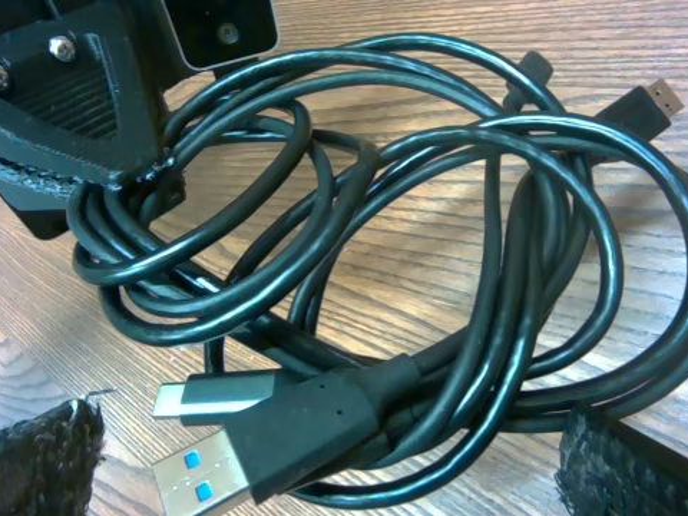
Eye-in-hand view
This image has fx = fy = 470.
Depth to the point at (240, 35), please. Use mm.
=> It's 194 mm away.
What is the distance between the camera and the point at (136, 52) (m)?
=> Approximately 0.143 m.
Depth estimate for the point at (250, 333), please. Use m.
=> Approximately 0.101 m.
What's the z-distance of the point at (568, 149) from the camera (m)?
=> I'd say 0.121 m.
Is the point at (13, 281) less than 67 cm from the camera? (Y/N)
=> Y.
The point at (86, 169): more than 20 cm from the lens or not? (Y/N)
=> N.
